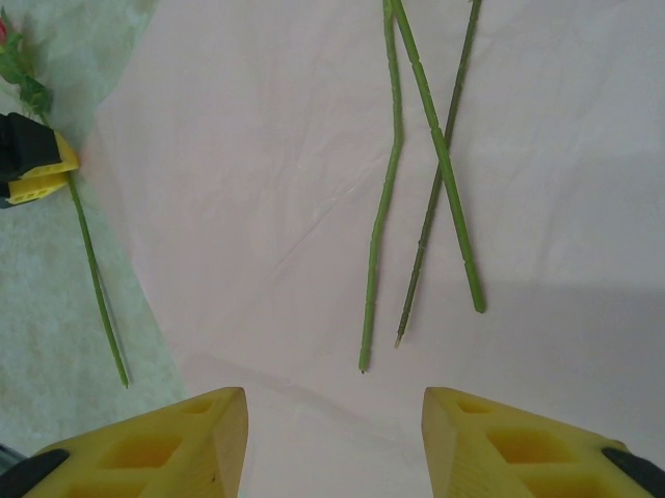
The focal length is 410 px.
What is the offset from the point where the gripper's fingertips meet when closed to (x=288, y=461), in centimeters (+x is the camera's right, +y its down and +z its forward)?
(-3.4, 12.0, 21.0)

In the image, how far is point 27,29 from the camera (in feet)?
1.598

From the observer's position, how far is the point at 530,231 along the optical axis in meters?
0.216

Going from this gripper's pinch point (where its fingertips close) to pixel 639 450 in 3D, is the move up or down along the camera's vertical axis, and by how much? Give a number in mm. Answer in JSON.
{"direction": "down", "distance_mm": 59}

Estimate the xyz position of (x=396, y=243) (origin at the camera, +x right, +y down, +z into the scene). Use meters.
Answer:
(0.040, -0.006, 0.254)

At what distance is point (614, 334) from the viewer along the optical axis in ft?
0.647

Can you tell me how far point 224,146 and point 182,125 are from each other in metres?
0.057

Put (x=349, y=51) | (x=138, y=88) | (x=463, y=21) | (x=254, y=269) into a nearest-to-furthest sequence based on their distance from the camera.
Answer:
(x=463, y=21) < (x=349, y=51) < (x=254, y=269) < (x=138, y=88)

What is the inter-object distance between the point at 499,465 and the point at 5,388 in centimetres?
69.1

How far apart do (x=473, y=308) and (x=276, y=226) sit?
0.148 meters

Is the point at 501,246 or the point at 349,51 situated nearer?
the point at 501,246

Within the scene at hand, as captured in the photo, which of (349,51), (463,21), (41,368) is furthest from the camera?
(41,368)

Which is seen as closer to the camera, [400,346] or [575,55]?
[575,55]

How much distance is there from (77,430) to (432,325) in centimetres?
43.8

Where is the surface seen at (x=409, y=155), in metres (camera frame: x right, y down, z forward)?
(0.047, -0.060, 0.248)

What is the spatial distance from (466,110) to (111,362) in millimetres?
405

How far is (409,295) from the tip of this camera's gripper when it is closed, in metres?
0.160

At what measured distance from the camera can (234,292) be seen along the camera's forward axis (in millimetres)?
324

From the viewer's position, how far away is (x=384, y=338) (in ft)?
0.853

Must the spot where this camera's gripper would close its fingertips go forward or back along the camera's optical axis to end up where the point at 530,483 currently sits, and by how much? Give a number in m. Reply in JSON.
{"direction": "back", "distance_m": 0.036}

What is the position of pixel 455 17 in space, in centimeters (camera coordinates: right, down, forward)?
(7.0, -13.6, 23.2)

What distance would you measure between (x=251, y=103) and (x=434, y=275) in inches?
7.44

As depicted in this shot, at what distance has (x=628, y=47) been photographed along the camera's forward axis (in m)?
0.192

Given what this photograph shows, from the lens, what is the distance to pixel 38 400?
50.0cm

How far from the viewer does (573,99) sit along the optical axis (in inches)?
8.02

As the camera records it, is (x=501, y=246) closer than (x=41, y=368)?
Yes

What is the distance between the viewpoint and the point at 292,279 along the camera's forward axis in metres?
0.295
